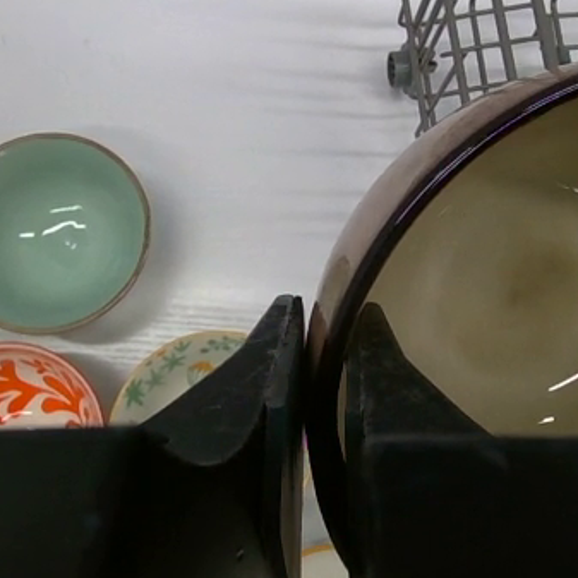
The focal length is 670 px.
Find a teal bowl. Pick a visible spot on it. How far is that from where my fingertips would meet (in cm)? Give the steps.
Where the fingertips would meet: pixel (335, 312), depth ≈ 14.9 cm
Teal bowl: pixel (45, 220), depth ≈ 42.8 cm
Ahead = object depth − fingertip depth = 42.8 − 14.9 = 27.9 cm
Right of the fingertips ≈ -19.7 cm
Down from the fingertips ≈ -2.8 cm
Straight-line distance = √(ahead² + right² + down²) = √(27.9² + (-19.7)² + (-2.8)²) = 34.3 cm
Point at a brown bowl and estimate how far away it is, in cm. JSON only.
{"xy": [499, 242], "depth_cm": 17.5}
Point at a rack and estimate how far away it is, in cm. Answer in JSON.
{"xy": [481, 45], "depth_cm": 49.0}
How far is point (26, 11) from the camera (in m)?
0.481
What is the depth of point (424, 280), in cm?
17.2
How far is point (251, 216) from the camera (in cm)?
46.8
